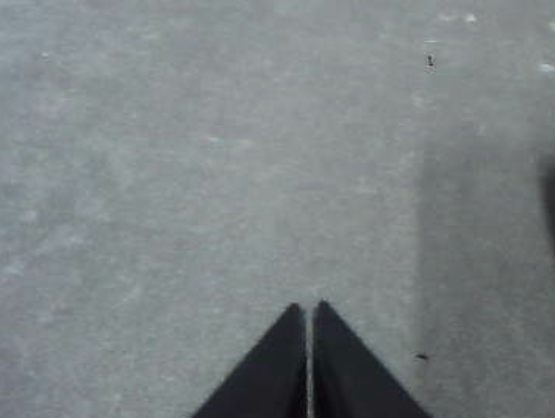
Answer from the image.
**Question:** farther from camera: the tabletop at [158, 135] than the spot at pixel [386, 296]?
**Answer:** Yes

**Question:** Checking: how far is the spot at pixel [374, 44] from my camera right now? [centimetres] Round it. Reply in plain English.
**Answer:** In this image, the depth of the spot at pixel [374, 44] is roughly 48 cm.

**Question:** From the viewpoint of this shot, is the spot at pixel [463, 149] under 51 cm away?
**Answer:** Yes

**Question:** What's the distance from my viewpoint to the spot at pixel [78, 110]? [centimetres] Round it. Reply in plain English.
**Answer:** The spot at pixel [78, 110] appears at a camera distance of 40 cm.

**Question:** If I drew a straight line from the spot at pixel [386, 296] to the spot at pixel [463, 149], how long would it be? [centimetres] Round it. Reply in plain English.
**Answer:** The spot at pixel [463, 149] lies at a distance from the spot at pixel [386, 296] of about 12 cm.

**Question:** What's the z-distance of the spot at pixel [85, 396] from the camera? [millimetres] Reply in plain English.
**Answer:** Measured from the camera, the spot at pixel [85, 396] is 256 mm away.

